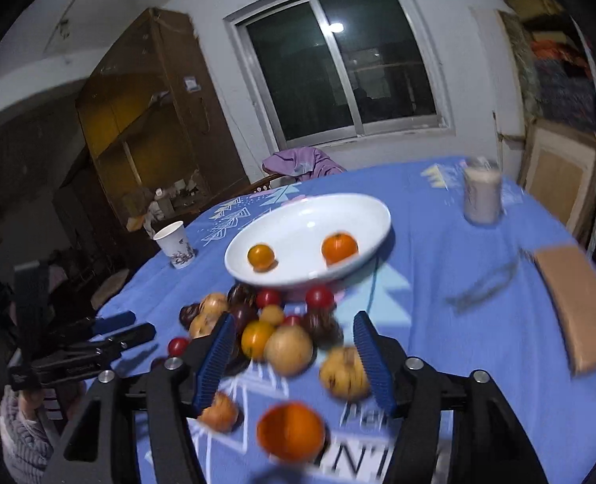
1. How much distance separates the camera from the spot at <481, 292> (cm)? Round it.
I'd estimate 19 centimetres.
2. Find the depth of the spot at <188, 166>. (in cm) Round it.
Somewhere near 159 centimetres.
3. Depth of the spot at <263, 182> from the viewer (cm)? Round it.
The depth is 131 centimetres.
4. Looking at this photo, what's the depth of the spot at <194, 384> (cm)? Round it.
Looks like 7 centimetres.
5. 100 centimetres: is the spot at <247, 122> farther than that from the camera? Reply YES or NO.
YES
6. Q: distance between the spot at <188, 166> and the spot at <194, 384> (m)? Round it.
Straight line: 1.81 metres.
